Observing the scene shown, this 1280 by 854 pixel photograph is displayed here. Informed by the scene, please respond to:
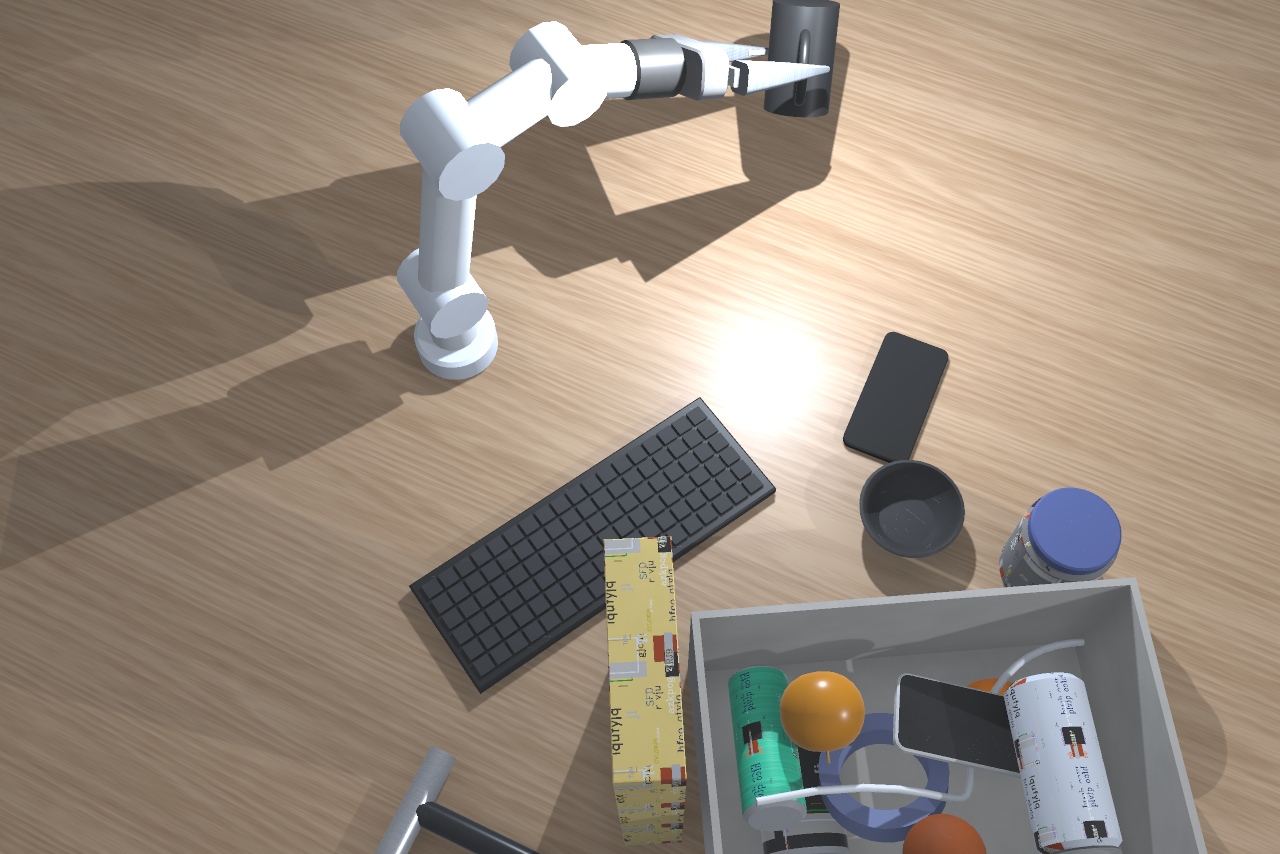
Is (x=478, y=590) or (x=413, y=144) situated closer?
(x=413, y=144)

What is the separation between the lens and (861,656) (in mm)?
1230

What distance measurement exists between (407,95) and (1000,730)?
99.9 centimetres

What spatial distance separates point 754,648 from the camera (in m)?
1.18

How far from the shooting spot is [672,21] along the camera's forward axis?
1.60m

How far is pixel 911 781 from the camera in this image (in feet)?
3.89

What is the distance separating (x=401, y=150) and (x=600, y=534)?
1.808 ft

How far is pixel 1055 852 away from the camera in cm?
99.7

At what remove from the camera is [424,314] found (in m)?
1.27

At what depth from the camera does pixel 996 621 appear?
1.16 m

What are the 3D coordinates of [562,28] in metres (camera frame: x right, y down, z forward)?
(-0.073, -0.373, 1.202)

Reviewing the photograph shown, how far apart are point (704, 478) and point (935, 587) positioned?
9.96 inches

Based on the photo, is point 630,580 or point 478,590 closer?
point 630,580

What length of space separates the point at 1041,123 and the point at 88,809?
1261mm

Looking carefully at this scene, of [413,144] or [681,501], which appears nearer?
[413,144]

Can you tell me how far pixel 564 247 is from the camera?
145.6 centimetres

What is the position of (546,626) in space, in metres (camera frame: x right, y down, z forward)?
(-0.090, 0.193, 1.242)
